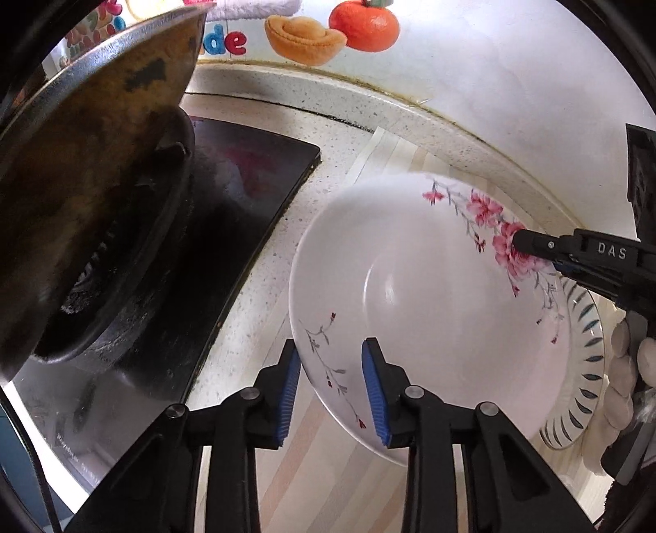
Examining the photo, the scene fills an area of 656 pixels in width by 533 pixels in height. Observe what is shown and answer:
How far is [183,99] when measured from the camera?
0.23 metres

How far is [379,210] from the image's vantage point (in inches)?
5.90

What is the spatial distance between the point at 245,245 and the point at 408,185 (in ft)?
0.40

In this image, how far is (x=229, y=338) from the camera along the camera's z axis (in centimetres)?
15.8

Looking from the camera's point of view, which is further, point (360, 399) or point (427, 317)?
point (427, 317)

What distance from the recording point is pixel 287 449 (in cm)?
14.0

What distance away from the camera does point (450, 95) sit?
6.71 inches

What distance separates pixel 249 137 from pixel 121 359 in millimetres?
226

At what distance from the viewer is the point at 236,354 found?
6.12 inches

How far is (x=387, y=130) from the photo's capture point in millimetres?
228

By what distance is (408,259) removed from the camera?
6.24 inches

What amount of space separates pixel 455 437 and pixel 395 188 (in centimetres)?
13.8

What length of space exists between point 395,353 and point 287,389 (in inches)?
3.29

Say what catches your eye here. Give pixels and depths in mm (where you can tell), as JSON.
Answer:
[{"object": "dirty wok", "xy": [82, 164]}, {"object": "speckled counter", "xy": [328, 135], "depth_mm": 223}, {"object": "black gas hob", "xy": [229, 229], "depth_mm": 178}]

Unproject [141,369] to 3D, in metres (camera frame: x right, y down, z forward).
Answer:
(-0.137, 0.065, 0.137)

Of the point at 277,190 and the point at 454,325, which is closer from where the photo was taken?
the point at 454,325

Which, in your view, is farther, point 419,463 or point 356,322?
point 356,322

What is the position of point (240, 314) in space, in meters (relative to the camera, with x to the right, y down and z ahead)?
(-0.061, 0.023, 0.164)
